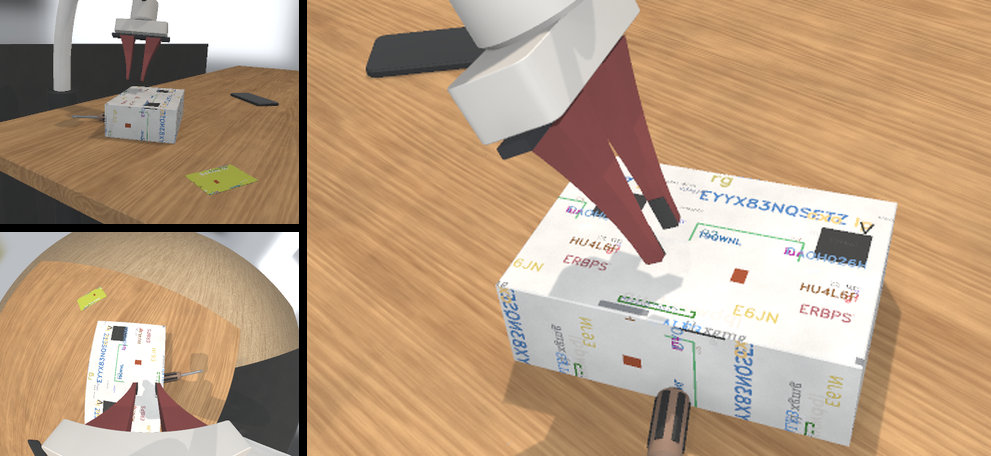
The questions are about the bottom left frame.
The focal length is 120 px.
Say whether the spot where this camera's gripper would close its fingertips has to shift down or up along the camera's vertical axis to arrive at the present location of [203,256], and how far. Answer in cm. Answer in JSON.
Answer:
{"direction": "up", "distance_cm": 188.8}

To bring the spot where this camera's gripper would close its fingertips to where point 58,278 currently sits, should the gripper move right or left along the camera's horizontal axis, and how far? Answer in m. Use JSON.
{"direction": "left", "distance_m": 0.373}

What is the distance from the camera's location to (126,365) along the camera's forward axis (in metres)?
0.193

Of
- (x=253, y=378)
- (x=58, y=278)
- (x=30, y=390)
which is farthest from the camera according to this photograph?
(x=253, y=378)

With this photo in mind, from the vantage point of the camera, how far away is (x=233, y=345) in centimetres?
29.1

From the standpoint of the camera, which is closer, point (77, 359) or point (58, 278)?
point (77, 359)

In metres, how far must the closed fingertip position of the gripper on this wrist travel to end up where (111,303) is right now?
0.247

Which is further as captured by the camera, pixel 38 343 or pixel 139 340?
pixel 38 343

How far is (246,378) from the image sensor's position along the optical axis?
1.436ft

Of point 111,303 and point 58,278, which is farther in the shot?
point 58,278

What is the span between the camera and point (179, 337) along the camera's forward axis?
285mm

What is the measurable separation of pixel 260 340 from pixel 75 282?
7.383 feet

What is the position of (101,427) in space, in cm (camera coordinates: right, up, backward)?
(-3.4, -5.8, -6.4)

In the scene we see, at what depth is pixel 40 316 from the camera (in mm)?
278

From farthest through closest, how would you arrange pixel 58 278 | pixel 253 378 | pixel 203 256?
pixel 203 256 → pixel 253 378 → pixel 58 278

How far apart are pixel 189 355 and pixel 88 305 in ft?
1.003

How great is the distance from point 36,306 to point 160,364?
1.604 feet

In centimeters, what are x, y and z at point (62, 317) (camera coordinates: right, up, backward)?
(-25.8, 7.9, -28.1)

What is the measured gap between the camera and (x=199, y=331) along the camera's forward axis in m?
0.295

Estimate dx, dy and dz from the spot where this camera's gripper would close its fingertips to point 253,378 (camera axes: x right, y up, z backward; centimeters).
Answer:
(49.5, -10.6, -23.0)

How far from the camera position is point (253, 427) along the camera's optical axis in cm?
24.4

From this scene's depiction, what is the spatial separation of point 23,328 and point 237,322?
202.9 centimetres

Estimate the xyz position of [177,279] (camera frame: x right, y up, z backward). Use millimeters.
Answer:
(391, 917, -1468)

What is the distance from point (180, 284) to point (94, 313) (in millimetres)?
1478

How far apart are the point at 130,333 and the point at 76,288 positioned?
0.952ft

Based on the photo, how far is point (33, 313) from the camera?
27.9cm

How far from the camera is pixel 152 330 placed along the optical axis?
215 mm
